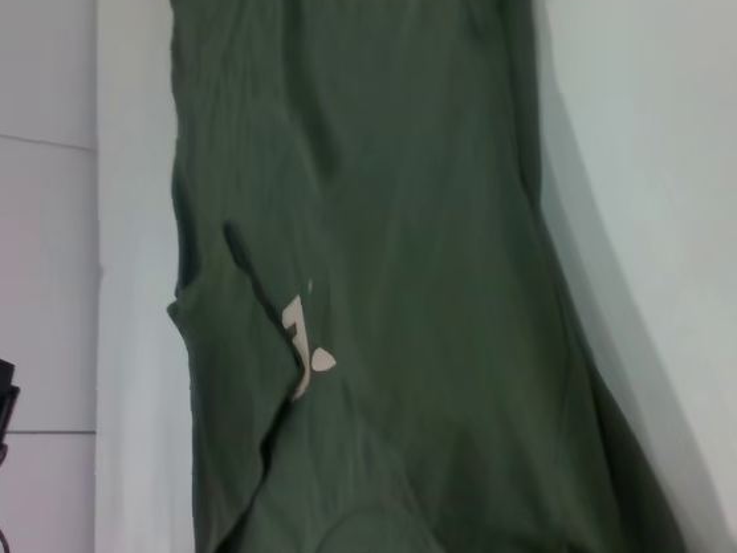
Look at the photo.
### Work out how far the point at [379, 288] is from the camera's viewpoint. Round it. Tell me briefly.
Measured from the camera, the point at [379, 288] is 35cm away.

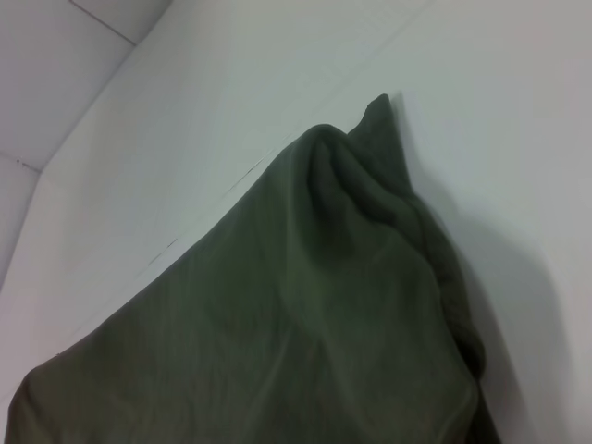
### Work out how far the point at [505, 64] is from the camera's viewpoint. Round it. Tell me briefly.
Measured from the camera, the point at [505, 64] is 29cm away.

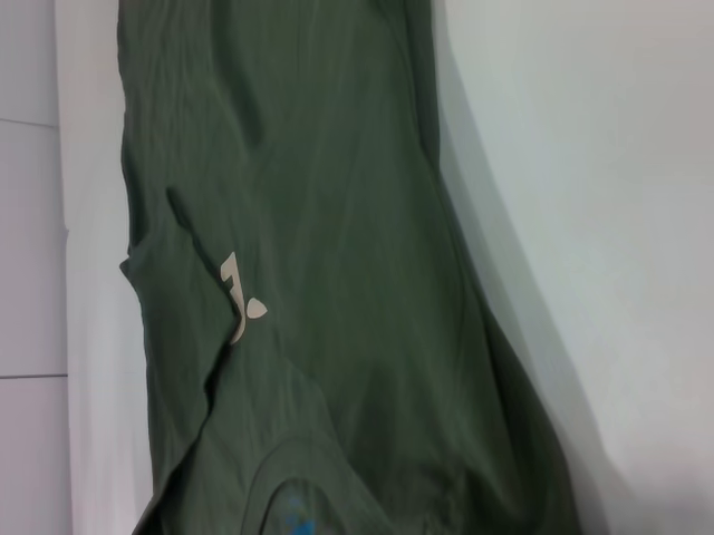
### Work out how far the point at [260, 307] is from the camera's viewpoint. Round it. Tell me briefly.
Measured from the camera, the point at [260, 307] is 38cm away.

